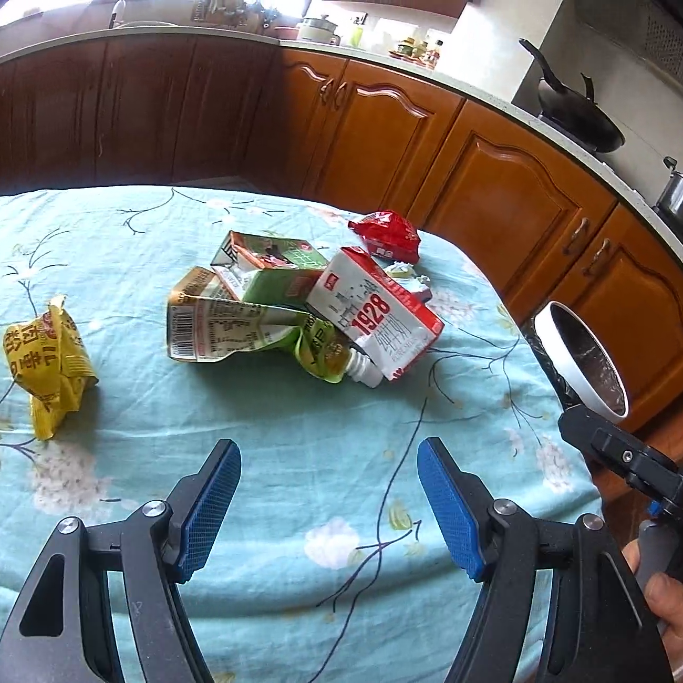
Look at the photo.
Question: Locate a red-and-white milk carton with one point. Answer NOT_FOUND if you can't see it.
Answer: x=377, y=316

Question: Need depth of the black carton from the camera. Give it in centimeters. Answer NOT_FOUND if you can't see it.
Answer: NOT_FOUND

Question: Can you see a green carton?
Answer: Yes

Question: How far off is the yellow wrapper from whoever took this picture? Give it in centimeters. Answer NOT_FOUND if you can't see it.
Answer: ~12.6 centimeters

